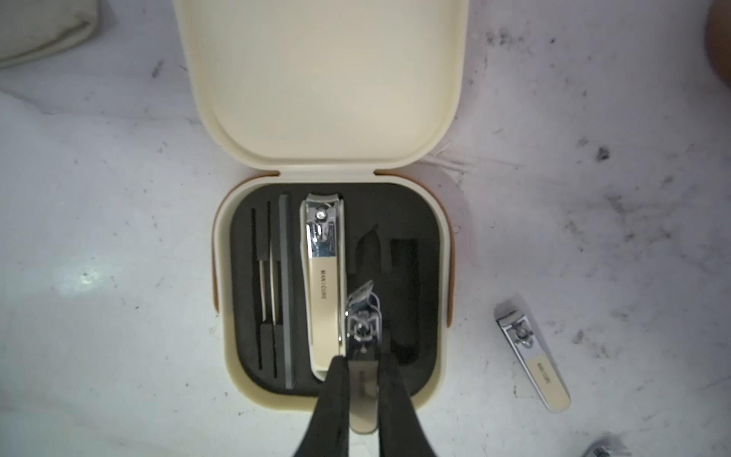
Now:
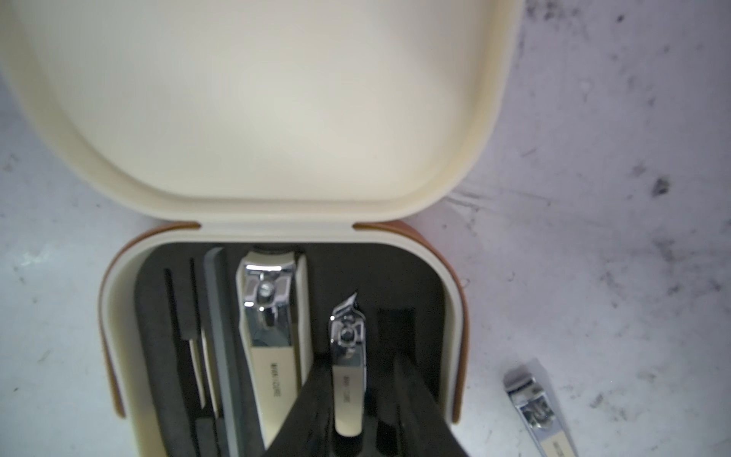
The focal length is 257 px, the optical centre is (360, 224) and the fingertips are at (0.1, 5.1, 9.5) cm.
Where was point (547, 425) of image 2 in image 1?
[528, 342]
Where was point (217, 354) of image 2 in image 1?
[282, 270]
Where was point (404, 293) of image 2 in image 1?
[409, 225]
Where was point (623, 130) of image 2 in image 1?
[566, 114]
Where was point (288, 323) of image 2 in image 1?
[334, 239]
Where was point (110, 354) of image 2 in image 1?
[215, 261]
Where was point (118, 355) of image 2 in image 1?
[219, 263]
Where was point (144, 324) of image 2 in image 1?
[234, 247]
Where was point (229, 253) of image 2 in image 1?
[294, 197]
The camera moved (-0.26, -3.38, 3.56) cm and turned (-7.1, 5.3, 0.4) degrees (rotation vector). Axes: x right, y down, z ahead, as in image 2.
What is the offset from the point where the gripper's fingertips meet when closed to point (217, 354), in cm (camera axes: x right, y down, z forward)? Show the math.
Same point in image 1: (282, 270)
Lens distortion: small
With the camera's turn undone = (282, 270) rotated by (7.1, -5.3, -0.4) degrees = (257, 239)
Shift in y = 239 - 354 = -115 px
Pixels from centre = 239 - 224 = 15 px
Depth = (focal length × move down - pixels from centre × move ahead) / shift = (257 × (-3.38) - 15 × 3.56) / (-115) = (-868.66 - 53.4) / (-115) = -922.06 / (-115) = 8.0 cm
Right of the camera ≈ -4.5 cm
Down from the camera ≈ 3.8 cm
Offset = (right, down, depth) - fingertips = (-4.5, 3.8, 8.0) - (0.1, 5.1, 9.5) = (-4.6, -1.3, -1.5) cm
Would the fingertips close on that exact spot? maybe
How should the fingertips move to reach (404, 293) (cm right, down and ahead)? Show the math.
Same point in image 1: (409, 225)
Lens distortion: small
With the camera's turn undone = (409, 225) rotated by (7.1, -5.3, -0.4) degrees = (385, 193)
Shift in y = 193 - 293 = -100 px
Pixels from centre = 193 - 224 = -31 px
Depth = (focal length × move down - pixels from centre × move ahead) / shift = (257 × (-3.38) - (-31) × 3.56) / (-100) = (-868.66 - (-110.36)) / (-100) = -758.3 / (-100) = 7.6 cm
Right of the camera = (x - centre x) × depth / focal length = (404 - 360) × 7.6 / 257 = 1.3 cm
Down from the camera = (y - centre y) × depth / focal length = (293 - 224) × 7.6 / 257 = 2.0 cm
Offset = (right, down, depth) - fingertips = (1.3, 2.0, 7.6) - (0.1, 5.1, 9.5) = (1.2, -3.1, -1.9) cm
Would the fingertips close on that exact spot? no
